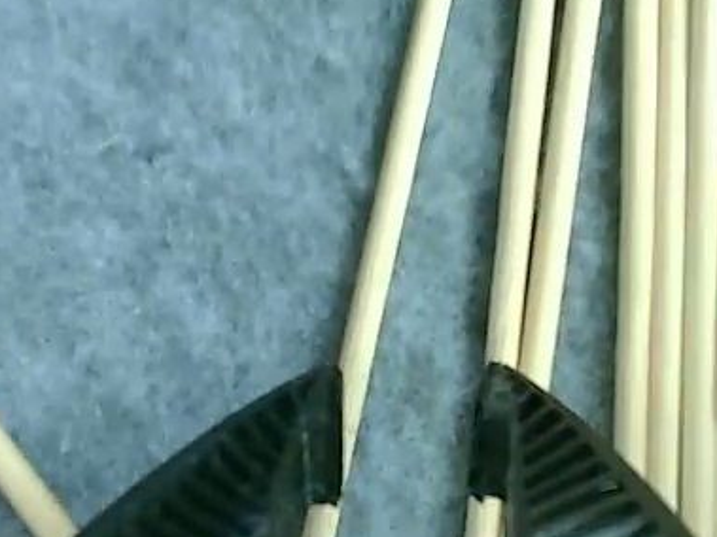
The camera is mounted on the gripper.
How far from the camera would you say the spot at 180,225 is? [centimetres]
It's roughly 14 centimetres from the lens.
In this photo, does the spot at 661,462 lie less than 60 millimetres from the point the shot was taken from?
No.
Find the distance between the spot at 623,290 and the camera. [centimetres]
Depth: 15 centimetres.
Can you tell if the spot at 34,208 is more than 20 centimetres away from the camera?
No.
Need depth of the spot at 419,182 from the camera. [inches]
It's about 6 inches away.
